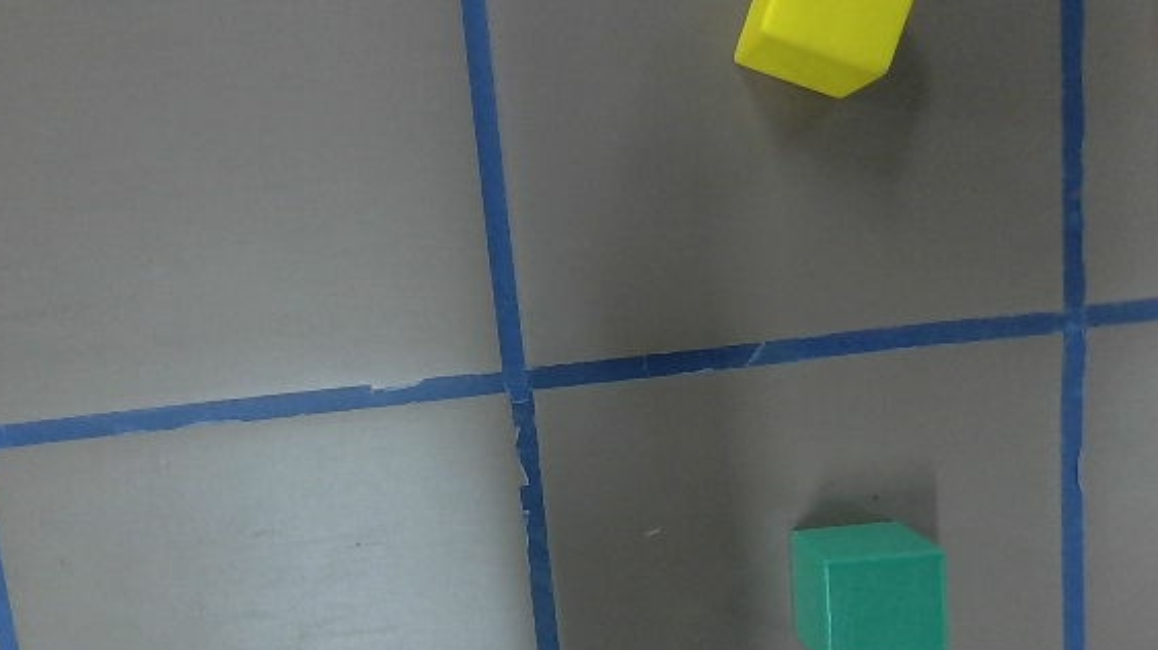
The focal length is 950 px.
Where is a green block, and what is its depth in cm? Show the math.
Pixel: (871, 579)
Edge pixels: (794, 601), (944, 594)
Apparent size = √((944 - 794)² + (601 - 594)²) = 150 px
True size ≈ 6.2 cm
Distance from the camera = focal length · true size / apparent size = 950 · 6.2 / 150 = 39.3 cm
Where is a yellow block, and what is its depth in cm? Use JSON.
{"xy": [829, 11], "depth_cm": 34.3}
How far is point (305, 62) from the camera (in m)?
0.39
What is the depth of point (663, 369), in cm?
41.4
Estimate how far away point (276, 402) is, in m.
0.41
